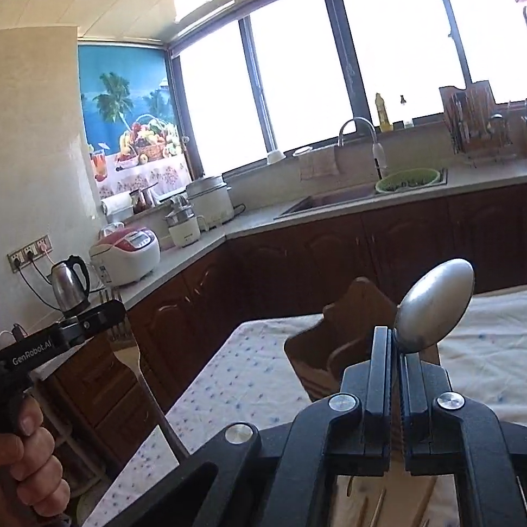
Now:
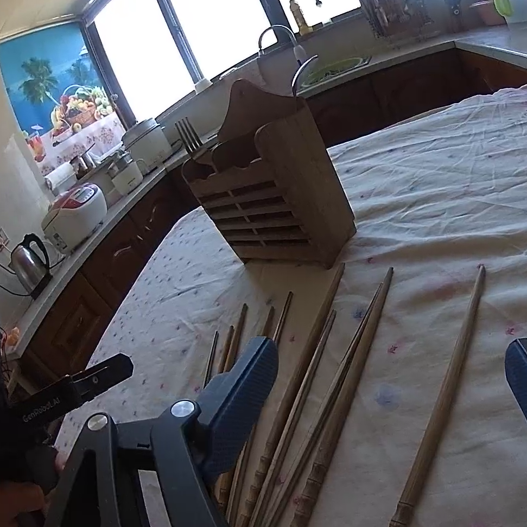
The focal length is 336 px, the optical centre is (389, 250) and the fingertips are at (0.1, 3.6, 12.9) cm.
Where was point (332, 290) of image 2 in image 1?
[425, 499]
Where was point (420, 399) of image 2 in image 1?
out of view
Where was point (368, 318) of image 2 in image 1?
out of view
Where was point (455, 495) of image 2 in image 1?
out of view
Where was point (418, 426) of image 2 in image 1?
out of view
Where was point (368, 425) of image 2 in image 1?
out of view
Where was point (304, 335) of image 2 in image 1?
out of view
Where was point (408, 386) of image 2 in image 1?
out of view
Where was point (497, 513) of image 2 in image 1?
out of view
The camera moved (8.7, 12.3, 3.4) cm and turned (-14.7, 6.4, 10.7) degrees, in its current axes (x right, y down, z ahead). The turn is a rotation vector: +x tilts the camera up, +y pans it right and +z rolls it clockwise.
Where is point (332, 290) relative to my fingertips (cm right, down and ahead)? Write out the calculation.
Same point in image 1: (425, 499)
Lens distortion: too large to triangulate
Depth by eye ≈ 27.0 cm
Right of the camera = (x - centre x) · depth / focal length = (332 - 389) · 27.0 / 336 = -4.6 cm
Down from the camera = (y - centre y) · depth / focal length = (290 - 250) · 27.0 / 336 = 3.2 cm
From the fingertips = (right, down, depth) - fingertips = (-4.6, 3.2, 27.0) - (0.1, 3.6, 12.9) = (-4.7, -0.4, 14.1) cm
Between the fingers? no
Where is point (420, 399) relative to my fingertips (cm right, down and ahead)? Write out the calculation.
Same point in image 1: out of view, so can't triangulate
Depth by eye ≈ 17.4 cm
Right of the camera ≈ 1.7 cm
Down from the camera ≈ 8.3 cm
From the fingertips = (right, down, depth) - fingertips = (1.7, 8.3, 17.4) - (0.1, 3.6, 12.9) = (1.6, 4.7, 4.5) cm
Between the fingers? no
